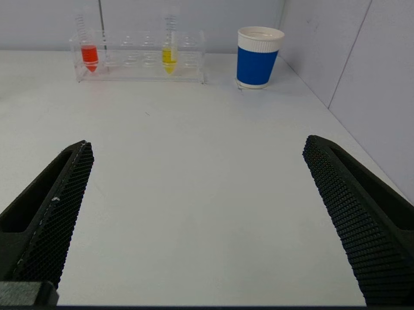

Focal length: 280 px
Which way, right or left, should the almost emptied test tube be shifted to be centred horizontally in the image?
right

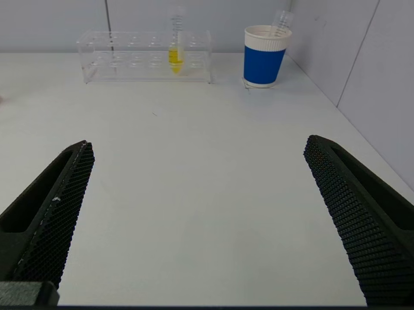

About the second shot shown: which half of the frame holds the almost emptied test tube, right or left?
right

